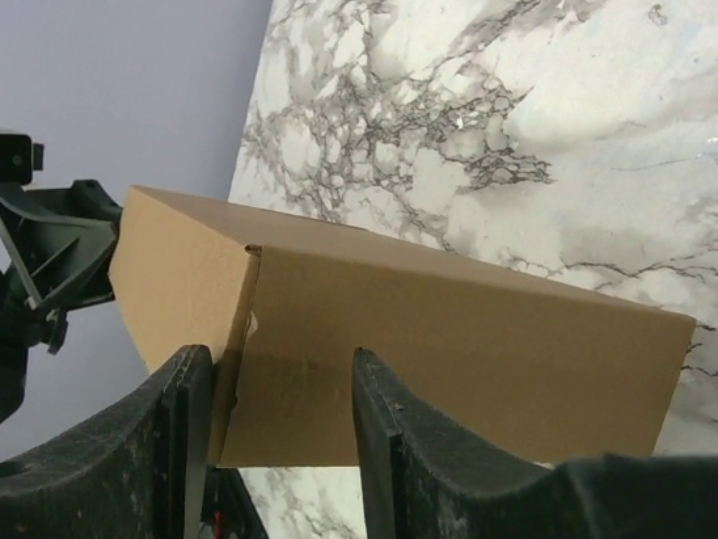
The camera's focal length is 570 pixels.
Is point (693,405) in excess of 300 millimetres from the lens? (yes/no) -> No
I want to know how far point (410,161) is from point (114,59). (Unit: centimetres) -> 50.3 centimetres
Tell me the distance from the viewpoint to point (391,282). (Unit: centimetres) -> 15.9 centimetres
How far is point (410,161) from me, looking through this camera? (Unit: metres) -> 0.413 metres
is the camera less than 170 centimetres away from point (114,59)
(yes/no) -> Yes
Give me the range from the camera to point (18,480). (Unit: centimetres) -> 5.8 centimetres
